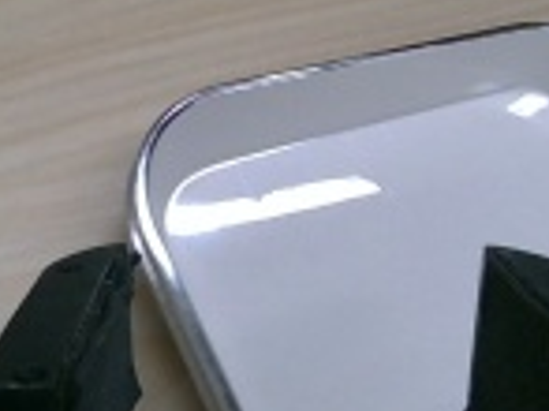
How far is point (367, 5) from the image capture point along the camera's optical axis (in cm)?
25.1

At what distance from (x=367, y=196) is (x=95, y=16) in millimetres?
85

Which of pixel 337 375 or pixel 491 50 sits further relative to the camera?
pixel 491 50

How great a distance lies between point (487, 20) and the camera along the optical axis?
26.5 centimetres

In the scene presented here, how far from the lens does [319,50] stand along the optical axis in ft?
0.768

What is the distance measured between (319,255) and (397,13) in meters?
0.098

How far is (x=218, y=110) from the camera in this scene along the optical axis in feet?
0.594

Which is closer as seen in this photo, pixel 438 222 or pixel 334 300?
pixel 334 300

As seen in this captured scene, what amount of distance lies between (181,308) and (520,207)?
0.109 meters

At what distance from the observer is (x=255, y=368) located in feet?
0.555

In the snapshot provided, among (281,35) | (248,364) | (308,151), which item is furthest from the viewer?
(281,35)

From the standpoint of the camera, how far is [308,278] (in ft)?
0.610

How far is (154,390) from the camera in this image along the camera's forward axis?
0.543ft

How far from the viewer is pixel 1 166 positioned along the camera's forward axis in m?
0.182

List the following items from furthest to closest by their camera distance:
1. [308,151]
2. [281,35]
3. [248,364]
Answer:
[281,35]
[308,151]
[248,364]

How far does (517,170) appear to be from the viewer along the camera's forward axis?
225 millimetres

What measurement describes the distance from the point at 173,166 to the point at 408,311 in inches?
2.52

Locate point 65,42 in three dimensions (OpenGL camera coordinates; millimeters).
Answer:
(-53, 41, -207)

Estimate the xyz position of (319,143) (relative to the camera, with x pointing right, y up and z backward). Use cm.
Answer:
(1.1, 1.5, -20.6)

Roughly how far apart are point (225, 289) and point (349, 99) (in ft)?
0.194

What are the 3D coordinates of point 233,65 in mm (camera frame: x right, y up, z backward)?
(-11, 37, -221)

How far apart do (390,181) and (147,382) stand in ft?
0.268

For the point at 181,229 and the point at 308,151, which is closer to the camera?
the point at 181,229
